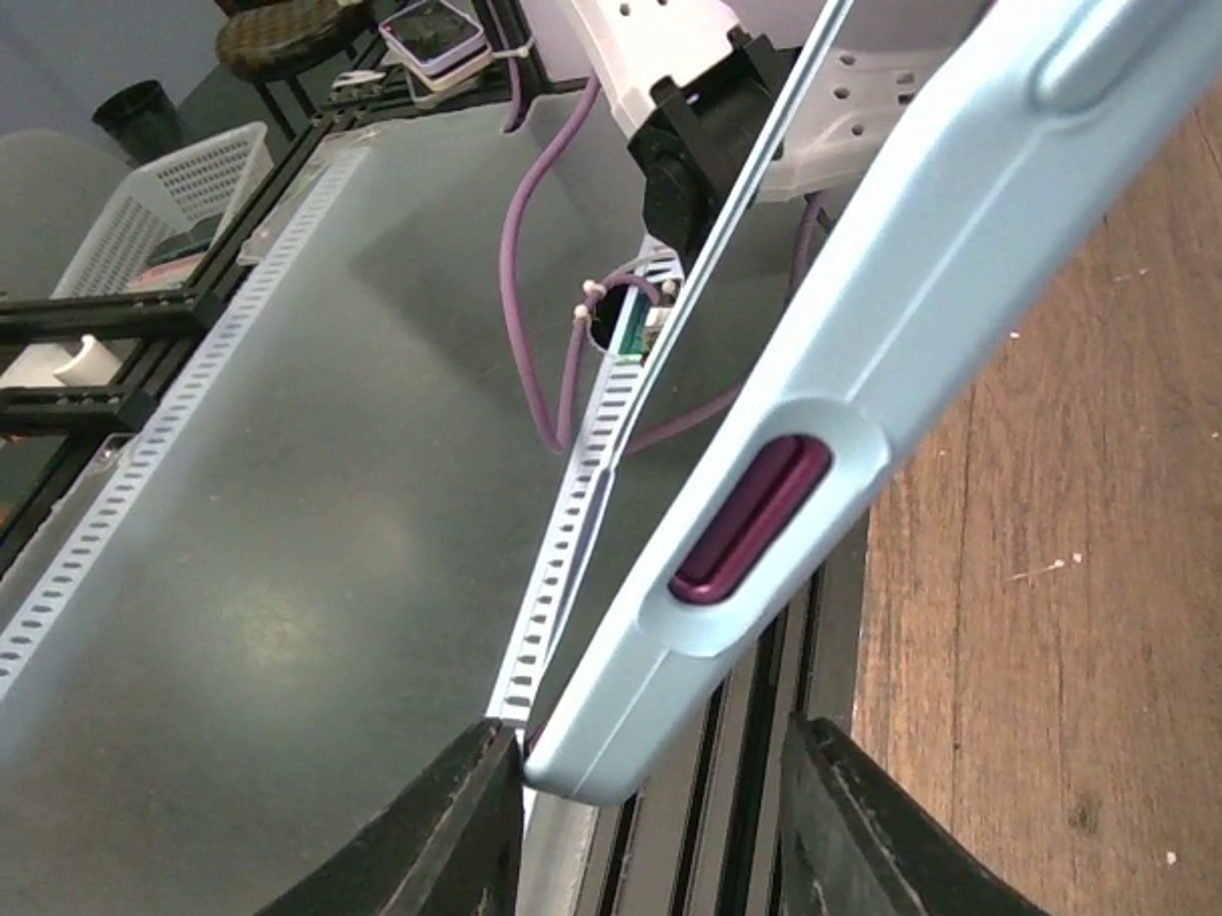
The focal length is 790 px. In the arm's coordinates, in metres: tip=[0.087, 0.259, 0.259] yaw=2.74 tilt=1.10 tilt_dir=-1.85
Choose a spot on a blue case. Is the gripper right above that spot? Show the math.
Blue case: pixel (846, 383)
Going straight down, the gripper lands at: (653, 766)
Offset right in the image: about 0.025 m
Offset up in the image: about 0.006 m
Image right, in the arm's axes = (cos(yaw), sin(yaw)) = (cos(2.74), sin(2.74)) = (-0.920, 0.391)
Image up, in the arm's axes = (-sin(yaw), cos(yaw)) = (-0.391, -0.920)
Move = offset right * image right + offset up * image up = 0.025 * (-0.920, 0.391) + 0.006 * (-0.391, -0.920) = (-0.025, 0.004) m
Goal = tip + move = (0.087, 0.259) + (-0.025, 0.004) = (0.062, 0.263) m
Length of the move = sqrt((-0.025)^2 + 0.004^2) = 0.025 m
Lined up (within 0.02 m)? 0.025 >= 0.02, so no
